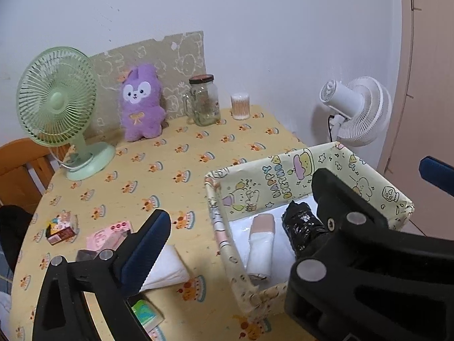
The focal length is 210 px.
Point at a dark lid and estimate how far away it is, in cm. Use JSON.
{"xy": [201, 79], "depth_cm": 53.5}
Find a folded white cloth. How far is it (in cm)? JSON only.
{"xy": [165, 267], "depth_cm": 19.5}
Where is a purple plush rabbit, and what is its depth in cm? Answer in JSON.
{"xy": [140, 107], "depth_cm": 50.7}
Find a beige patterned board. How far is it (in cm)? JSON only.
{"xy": [172, 52], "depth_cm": 56.3}
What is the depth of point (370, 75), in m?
0.90
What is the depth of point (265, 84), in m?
0.74
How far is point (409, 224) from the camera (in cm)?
103.4
